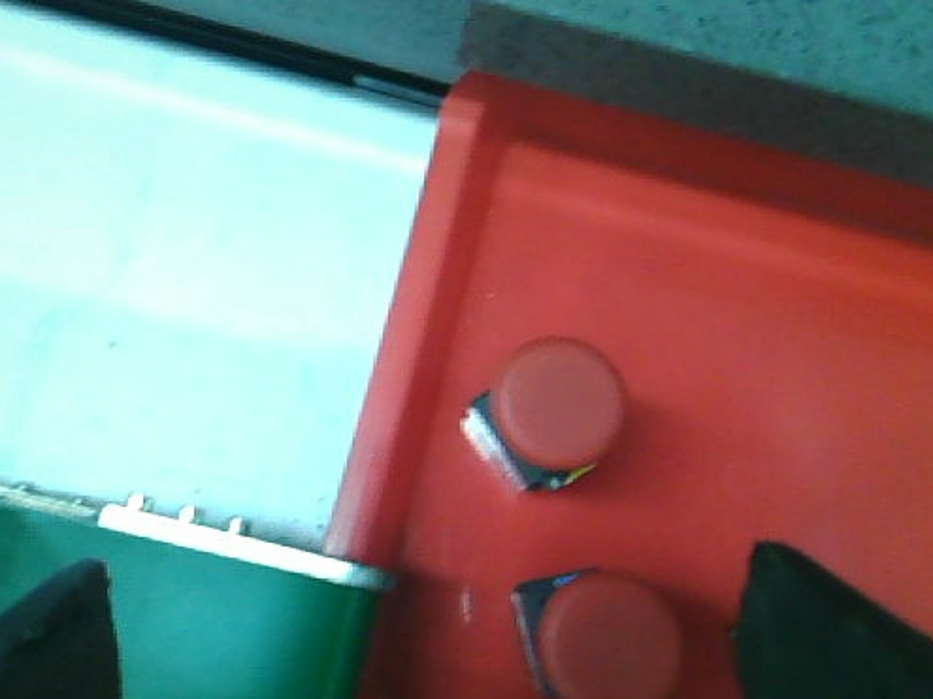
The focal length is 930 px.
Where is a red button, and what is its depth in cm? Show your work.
Position in the image: (556, 392)
Edges: (492, 405), (622, 405)
Size in the image = 622 - 492 = 130 px
Physical size ≈ 3.5 cm
Depth = focal length * physical size / size in the image = 930 * 3.5 / 130 = 25.0 cm
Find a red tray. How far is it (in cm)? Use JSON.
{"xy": [826, 364], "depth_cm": 33.6}
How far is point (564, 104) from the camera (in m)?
0.304
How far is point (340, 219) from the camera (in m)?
0.340
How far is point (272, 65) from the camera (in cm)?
35.1
